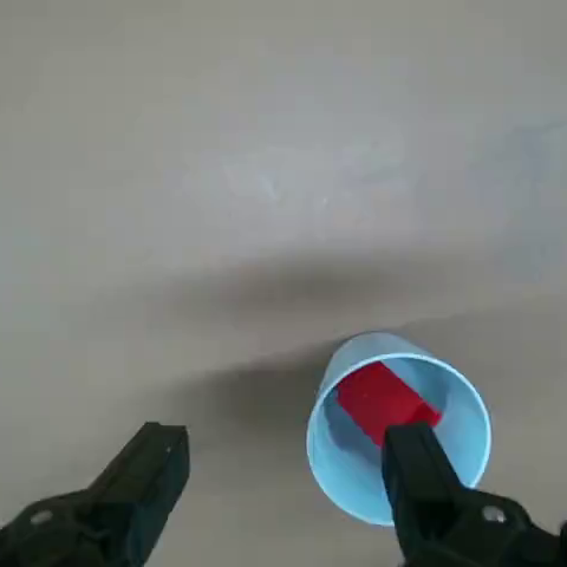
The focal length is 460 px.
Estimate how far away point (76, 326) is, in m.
0.261
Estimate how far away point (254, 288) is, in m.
0.260
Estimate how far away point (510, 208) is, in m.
0.258
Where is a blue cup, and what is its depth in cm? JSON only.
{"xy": [344, 457], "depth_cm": 22.5}
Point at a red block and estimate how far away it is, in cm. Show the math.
Pixel: (373, 395)
Opposite edges: (362, 429), (406, 385)
Span in pixels = sqrt((406 - 362)^2 + (429 - 385)^2) = 62 px
Physical span ≈ 3.0 cm
Depth = focal length * physical span / span in pixels = 460 * 3.0 / 62 = 22.3 cm
